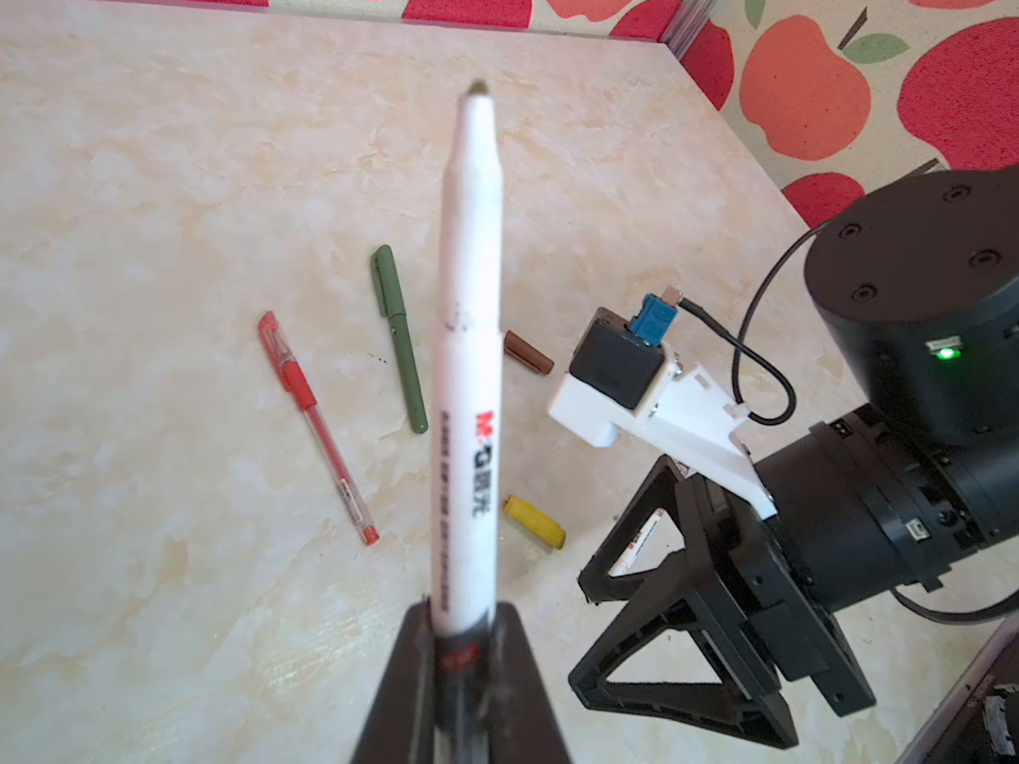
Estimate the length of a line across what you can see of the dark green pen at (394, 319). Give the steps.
Real span ~ 13.4 cm
Edges: (378, 247), (421, 434)
Apparent span = sqrt((421 - 378)**2 + (434 - 247)**2) = 192 px
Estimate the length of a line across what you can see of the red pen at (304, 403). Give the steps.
Real span ~ 14.9 cm
Edges: (262, 318), (374, 543)
Apparent span = sqrt((374 - 262)**2 + (543 - 318)**2) = 251 px
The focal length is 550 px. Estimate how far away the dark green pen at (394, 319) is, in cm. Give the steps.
Distance from the camera = focal length * real span / apparent span = 550 * 13.4 / 192 = 38.4 cm
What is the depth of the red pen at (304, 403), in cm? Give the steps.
Distance from the camera = focal length * real span / apparent span = 550 * 14.9 / 251 = 32.6 cm
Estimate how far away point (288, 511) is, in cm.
30.7
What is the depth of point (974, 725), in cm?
38.2
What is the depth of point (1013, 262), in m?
0.14
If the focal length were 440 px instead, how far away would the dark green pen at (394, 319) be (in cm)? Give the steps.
Distance from the camera = focal length * real span / apparent span = 440 * 13.4 / 192 = 30.7 cm
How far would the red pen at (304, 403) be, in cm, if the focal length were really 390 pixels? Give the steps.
Distance from the camera = focal length * real span / apparent span = 390 * 14.9 / 251 = 23.2 cm
